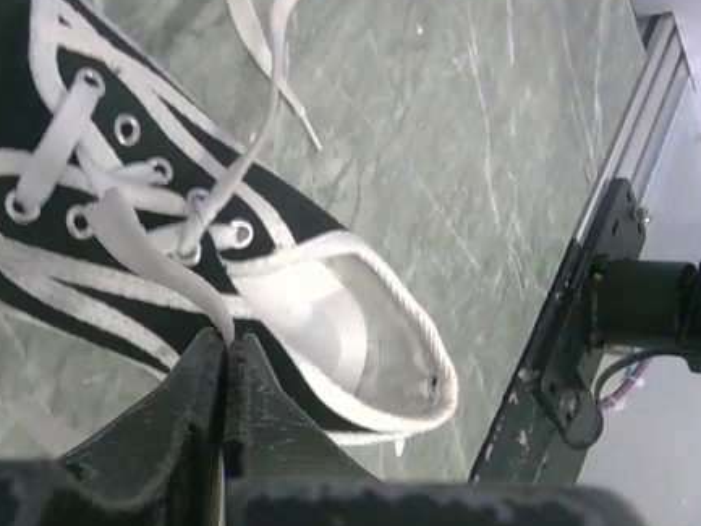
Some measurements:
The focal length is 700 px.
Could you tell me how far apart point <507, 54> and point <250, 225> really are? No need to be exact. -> 29 centimeters.
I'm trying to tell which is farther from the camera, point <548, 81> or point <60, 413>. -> Point <548, 81>.
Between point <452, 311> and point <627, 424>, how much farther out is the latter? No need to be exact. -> 21 centimeters.
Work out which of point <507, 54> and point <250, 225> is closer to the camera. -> Point <250, 225>.
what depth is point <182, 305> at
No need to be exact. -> 19 centimeters.
